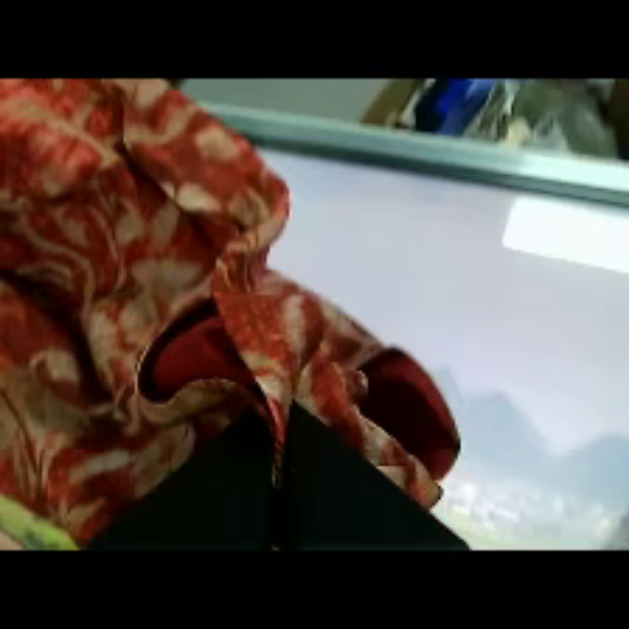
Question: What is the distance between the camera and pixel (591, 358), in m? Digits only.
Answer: 0.692

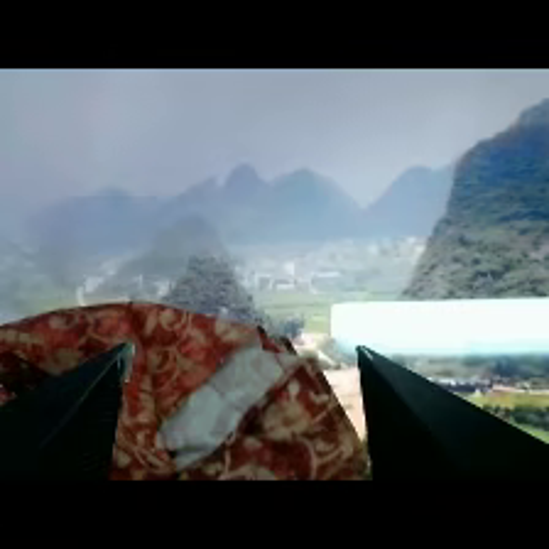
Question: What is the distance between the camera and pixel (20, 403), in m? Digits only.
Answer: 0.122

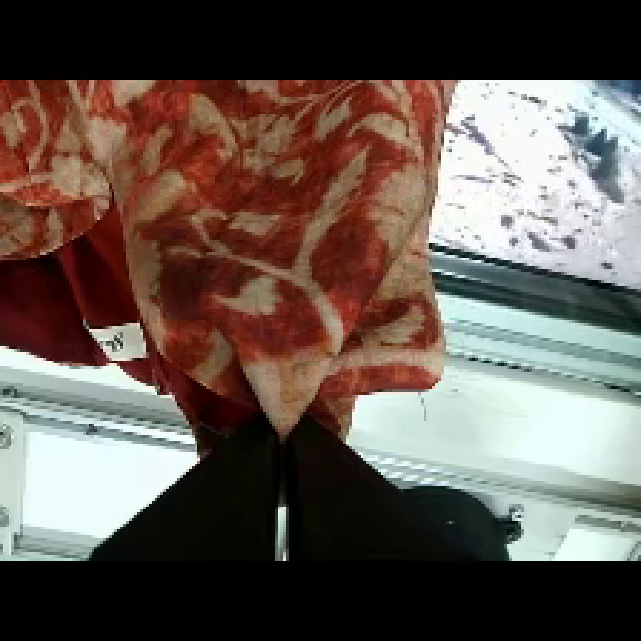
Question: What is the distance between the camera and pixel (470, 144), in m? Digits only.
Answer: 0.361

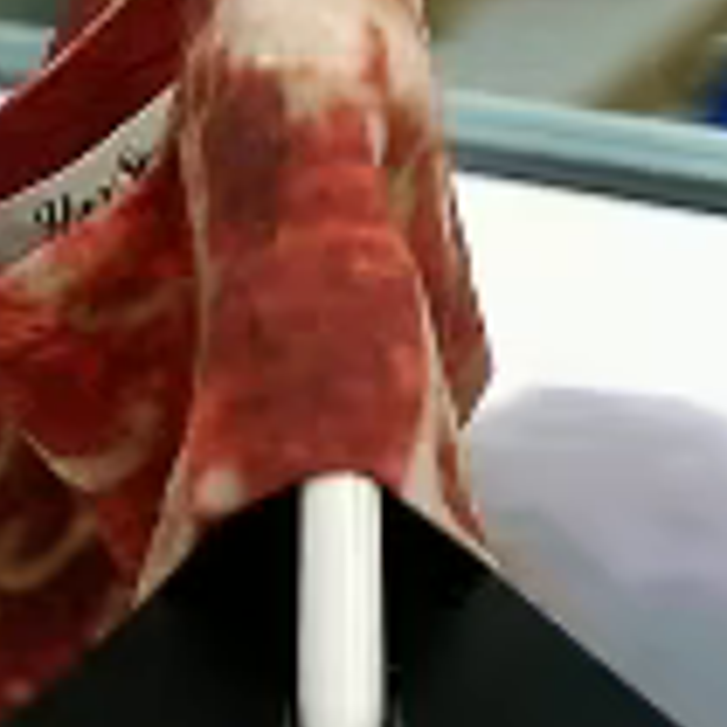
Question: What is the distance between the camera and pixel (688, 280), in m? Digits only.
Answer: 0.808

